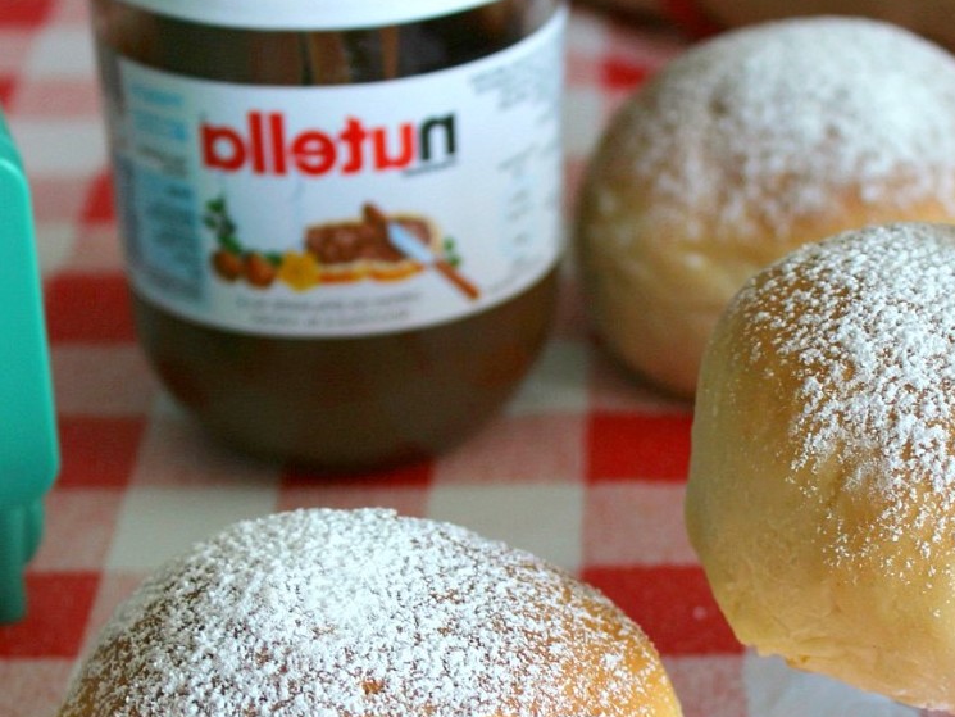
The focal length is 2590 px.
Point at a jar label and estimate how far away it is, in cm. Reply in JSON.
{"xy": [342, 194], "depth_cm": 43.6}
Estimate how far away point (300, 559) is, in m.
0.374
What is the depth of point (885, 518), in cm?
36.3
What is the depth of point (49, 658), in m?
0.438
